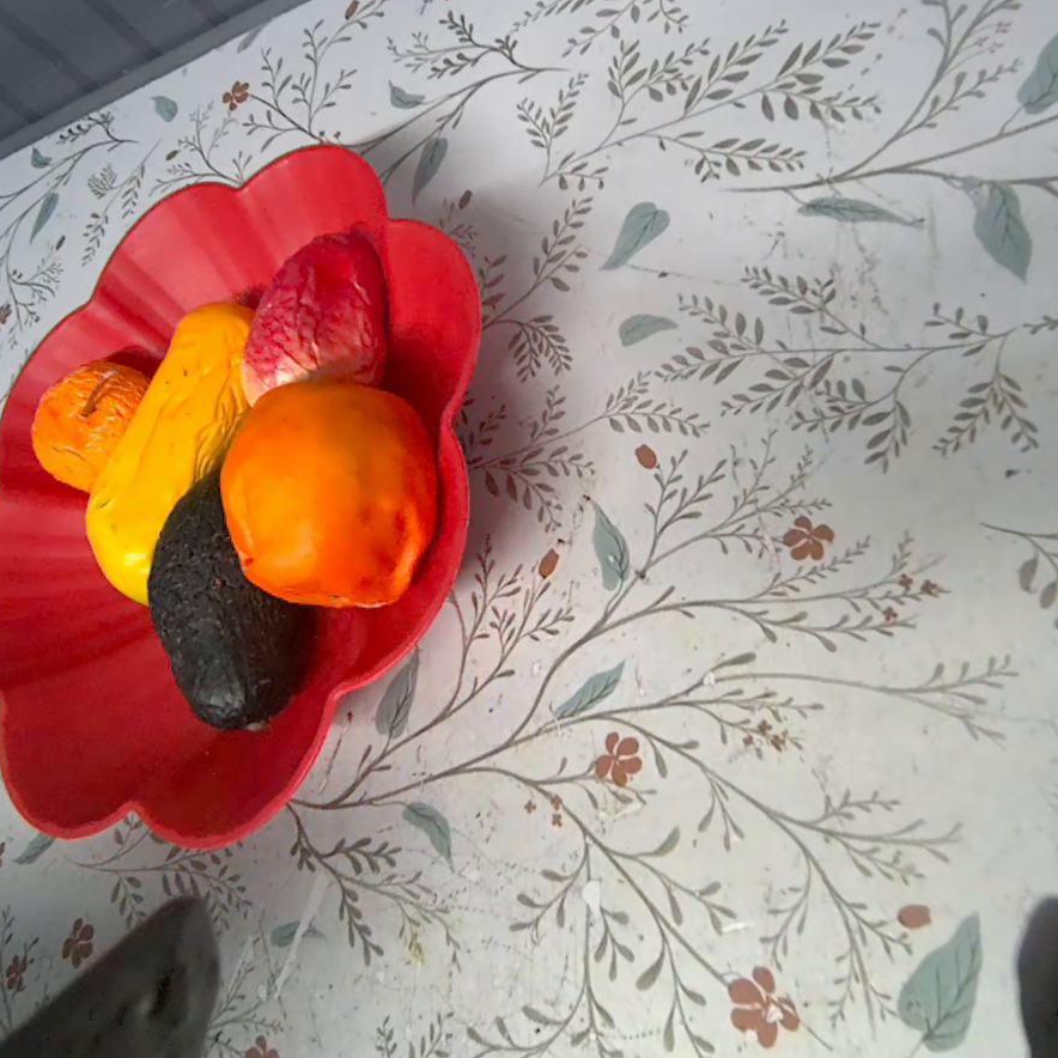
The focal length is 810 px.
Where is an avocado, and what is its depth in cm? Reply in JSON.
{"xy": [235, 636], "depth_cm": 28.2}
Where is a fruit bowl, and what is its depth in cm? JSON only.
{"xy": [107, 751], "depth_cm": 30.0}
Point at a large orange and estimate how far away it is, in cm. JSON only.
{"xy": [330, 466], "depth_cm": 26.0}
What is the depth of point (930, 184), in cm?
28.1
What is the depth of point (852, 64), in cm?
30.7
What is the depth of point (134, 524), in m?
0.313
